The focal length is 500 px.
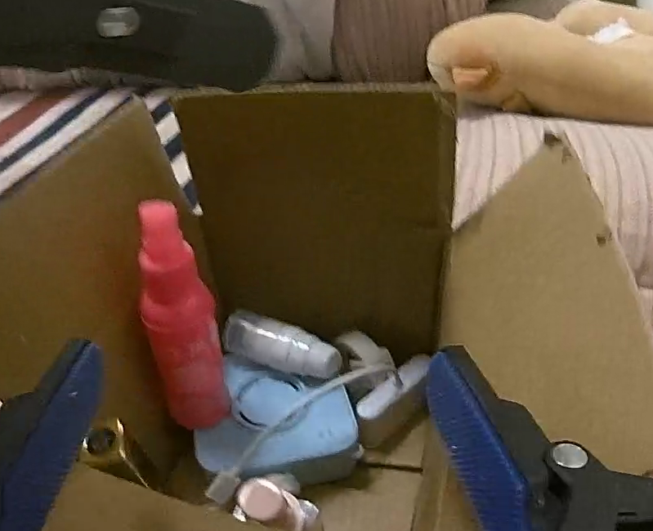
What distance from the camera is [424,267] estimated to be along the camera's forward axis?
0.802 feet

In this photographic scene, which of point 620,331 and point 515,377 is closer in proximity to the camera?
point 620,331

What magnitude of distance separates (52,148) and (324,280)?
1.542ft

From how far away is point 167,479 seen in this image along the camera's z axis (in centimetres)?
23.7

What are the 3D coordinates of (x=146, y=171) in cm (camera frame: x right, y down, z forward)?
(-8.3, -4.3, 22.1)

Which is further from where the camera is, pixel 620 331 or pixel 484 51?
pixel 484 51

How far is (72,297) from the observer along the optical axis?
17.4 cm

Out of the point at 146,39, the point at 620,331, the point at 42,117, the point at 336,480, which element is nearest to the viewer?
the point at 146,39

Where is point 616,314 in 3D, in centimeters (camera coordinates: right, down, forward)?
(7.6, 1.4, 11.5)

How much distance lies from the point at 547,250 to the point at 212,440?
17.4 centimetres

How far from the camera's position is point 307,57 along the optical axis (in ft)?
2.127

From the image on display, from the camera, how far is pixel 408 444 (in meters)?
0.255

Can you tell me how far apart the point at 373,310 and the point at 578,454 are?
0.194 m

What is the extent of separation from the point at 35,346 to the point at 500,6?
749mm

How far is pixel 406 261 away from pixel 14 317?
17.6 centimetres

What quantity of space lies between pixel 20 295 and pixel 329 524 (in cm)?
17.5

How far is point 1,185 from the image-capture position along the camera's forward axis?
1.569 feet

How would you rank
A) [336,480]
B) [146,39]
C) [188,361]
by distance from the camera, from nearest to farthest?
[146,39] → [188,361] → [336,480]

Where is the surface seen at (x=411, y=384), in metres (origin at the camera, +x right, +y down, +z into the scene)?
(0.045, 0.062, 0.256)

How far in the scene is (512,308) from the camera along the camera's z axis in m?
0.158

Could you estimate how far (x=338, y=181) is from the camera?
226mm

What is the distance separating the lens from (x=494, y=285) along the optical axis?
17.3cm

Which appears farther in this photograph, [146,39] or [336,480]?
[336,480]
